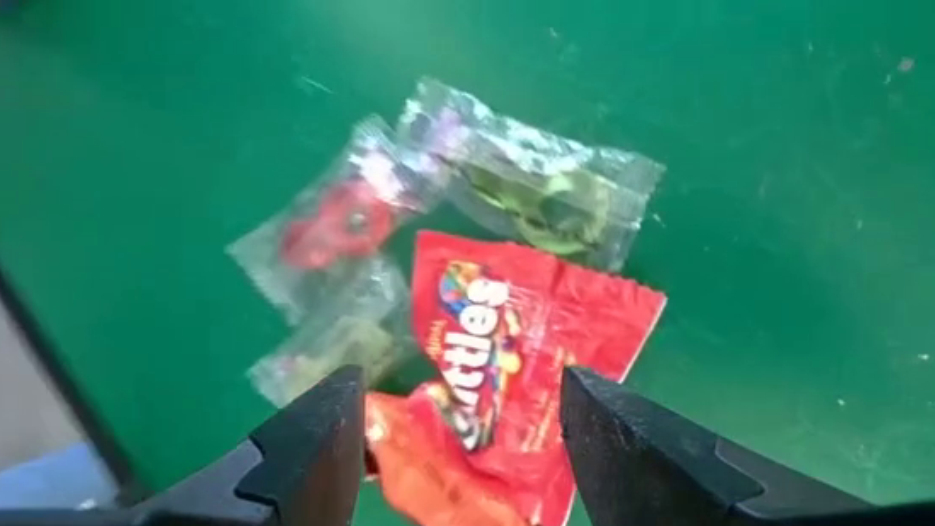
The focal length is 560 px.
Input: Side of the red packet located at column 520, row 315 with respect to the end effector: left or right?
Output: The red packet located at column 520, row 315? right.
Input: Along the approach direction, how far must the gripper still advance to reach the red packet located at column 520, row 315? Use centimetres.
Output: 5.6 cm.
